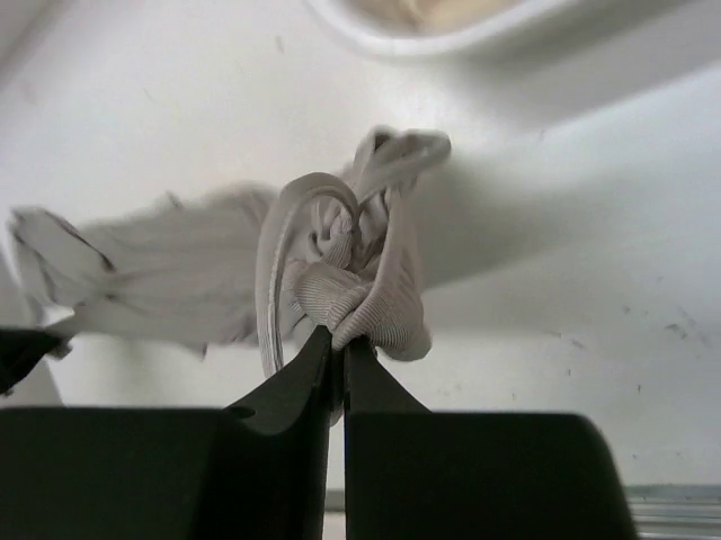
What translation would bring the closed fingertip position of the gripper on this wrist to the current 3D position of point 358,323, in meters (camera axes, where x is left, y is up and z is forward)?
(-0.006, 0.003, -0.024)

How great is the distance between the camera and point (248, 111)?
1.508ft

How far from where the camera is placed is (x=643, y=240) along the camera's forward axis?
1.049 ft

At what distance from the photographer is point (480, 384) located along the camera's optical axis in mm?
409

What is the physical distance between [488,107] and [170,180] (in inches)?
15.21

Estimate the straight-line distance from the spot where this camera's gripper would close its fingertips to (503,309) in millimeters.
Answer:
266

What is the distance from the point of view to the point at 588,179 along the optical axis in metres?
0.327

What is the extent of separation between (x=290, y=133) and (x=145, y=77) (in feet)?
0.720

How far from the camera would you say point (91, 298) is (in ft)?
2.129

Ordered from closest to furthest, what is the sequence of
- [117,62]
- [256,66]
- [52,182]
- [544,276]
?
[544,276]
[256,66]
[117,62]
[52,182]

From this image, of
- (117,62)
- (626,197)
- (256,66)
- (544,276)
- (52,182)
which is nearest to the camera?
(626,197)

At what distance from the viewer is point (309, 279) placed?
14.9cm

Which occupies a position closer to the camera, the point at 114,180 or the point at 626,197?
the point at 626,197

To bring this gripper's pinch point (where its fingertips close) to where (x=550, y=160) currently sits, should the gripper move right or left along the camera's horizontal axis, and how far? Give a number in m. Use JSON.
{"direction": "right", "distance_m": 0.151}

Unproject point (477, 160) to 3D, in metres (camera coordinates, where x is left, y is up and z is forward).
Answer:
(-0.096, 0.096, 0.362)

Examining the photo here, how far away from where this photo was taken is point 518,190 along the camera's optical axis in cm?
35.2

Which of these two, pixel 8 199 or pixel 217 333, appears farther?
pixel 8 199

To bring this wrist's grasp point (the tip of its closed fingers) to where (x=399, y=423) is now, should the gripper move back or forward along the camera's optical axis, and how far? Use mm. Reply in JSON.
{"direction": "back", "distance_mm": 116}

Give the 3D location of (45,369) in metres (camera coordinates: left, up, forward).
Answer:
(0.605, -0.178, 0.837)

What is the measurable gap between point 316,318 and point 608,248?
0.917ft

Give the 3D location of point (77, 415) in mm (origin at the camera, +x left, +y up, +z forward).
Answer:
(22, -11, 33)

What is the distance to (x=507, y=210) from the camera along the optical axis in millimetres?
360

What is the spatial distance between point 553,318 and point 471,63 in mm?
217

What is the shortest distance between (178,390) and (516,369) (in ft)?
1.575

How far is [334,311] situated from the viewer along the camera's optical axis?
0.134 metres

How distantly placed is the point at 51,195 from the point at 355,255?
2.336ft
